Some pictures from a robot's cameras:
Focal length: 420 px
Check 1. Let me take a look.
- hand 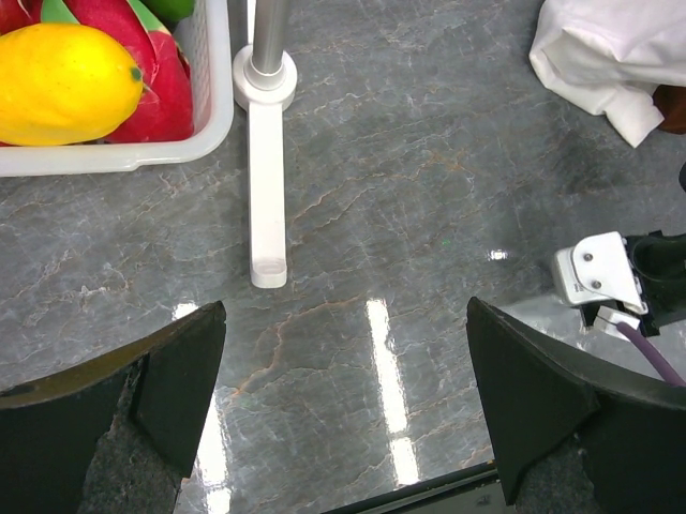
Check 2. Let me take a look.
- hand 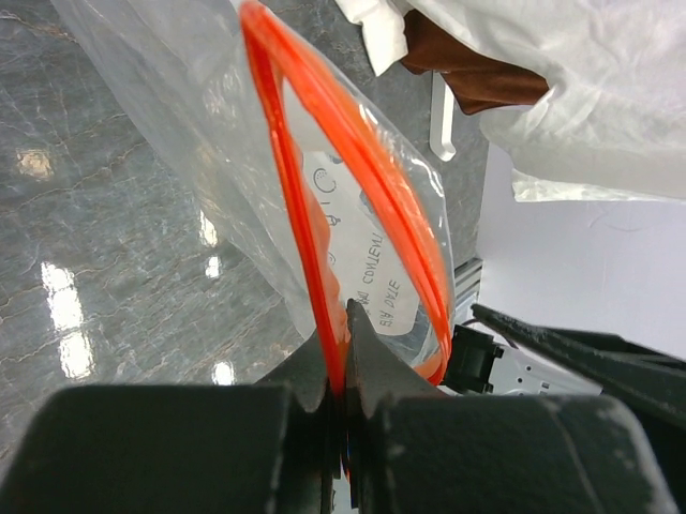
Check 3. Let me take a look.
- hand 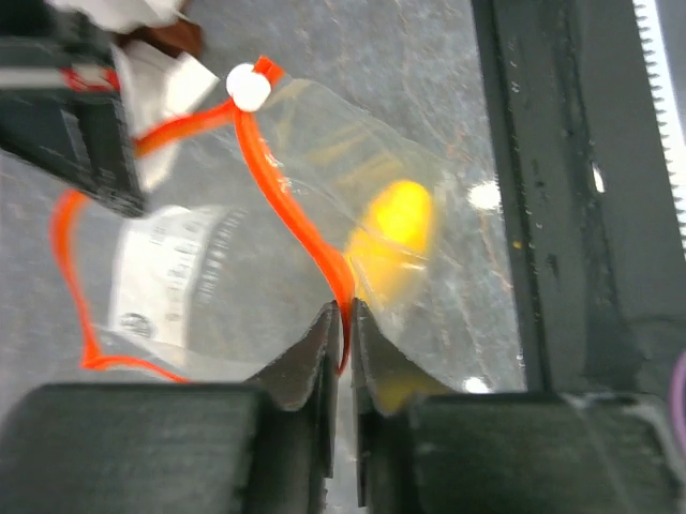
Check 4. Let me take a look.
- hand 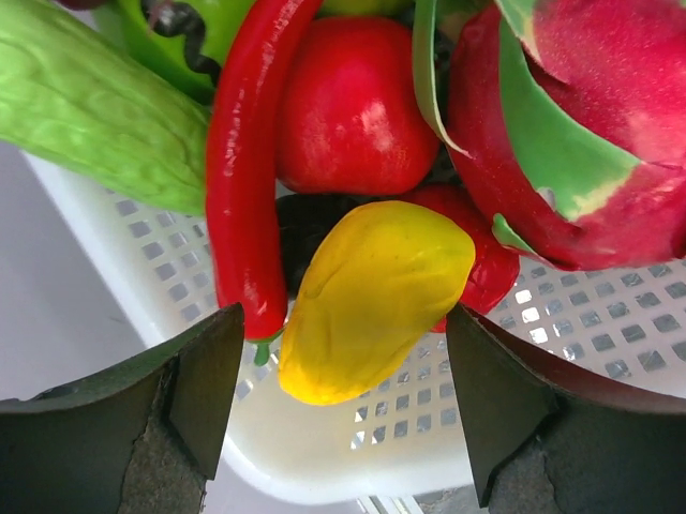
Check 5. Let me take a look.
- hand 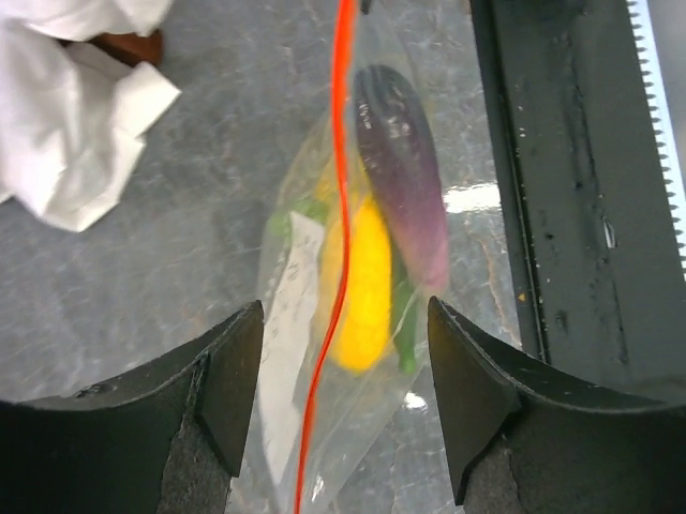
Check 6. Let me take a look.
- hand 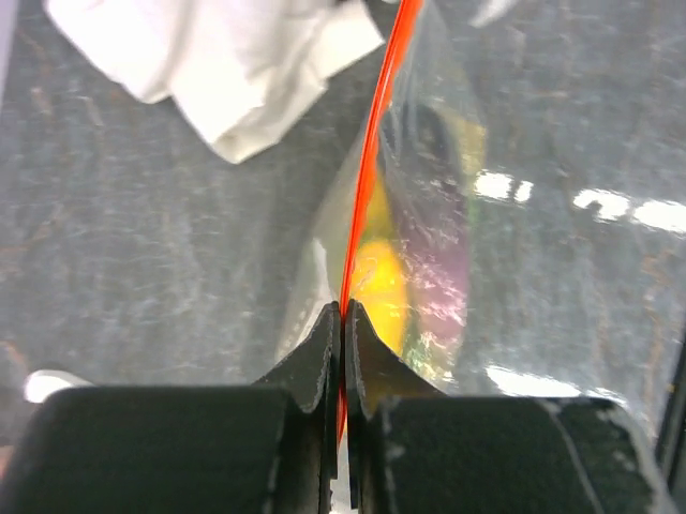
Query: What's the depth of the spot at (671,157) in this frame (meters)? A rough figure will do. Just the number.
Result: 0.34
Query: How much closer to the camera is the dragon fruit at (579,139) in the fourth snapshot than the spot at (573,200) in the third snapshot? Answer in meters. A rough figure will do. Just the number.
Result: 0.26
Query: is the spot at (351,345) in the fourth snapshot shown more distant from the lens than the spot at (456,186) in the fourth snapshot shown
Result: Nope.
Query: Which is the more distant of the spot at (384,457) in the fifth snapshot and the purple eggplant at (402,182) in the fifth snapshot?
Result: spot at (384,457) in the fifth snapshot
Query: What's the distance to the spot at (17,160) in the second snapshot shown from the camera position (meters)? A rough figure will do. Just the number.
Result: 0.22
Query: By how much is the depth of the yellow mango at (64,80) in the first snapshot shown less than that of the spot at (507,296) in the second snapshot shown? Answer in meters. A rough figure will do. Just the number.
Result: 0.66
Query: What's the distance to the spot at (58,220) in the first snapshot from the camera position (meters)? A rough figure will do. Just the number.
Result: 0.34
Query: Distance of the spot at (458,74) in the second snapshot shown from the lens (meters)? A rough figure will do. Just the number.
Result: 0.44
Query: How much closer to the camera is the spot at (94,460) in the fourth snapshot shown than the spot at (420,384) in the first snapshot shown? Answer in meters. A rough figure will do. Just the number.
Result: 0.34
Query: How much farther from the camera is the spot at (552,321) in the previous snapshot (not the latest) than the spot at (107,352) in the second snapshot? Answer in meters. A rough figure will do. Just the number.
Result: 0.08
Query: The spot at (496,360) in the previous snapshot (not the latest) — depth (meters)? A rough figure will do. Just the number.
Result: 0.09
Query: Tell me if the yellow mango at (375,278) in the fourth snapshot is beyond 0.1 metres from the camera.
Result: Yep.
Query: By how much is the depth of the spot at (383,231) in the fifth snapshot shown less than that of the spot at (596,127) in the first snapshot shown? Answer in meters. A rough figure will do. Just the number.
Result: 0.21
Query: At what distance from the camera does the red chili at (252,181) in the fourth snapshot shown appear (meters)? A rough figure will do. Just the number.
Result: 0.15
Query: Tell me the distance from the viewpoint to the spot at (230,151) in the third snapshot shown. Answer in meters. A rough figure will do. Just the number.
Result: 0.49
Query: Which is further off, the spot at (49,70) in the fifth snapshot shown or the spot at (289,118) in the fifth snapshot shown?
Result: spot at (289,118) in the fifth snapshot shown
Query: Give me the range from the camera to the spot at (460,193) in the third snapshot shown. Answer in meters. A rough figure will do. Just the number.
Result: 0.40
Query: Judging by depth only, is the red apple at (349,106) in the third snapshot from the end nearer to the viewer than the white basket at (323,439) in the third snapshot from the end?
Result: Yep.
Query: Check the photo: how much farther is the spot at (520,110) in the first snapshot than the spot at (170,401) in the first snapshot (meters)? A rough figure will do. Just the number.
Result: 0.35
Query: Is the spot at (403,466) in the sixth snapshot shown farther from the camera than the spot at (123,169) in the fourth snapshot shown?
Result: Nope.
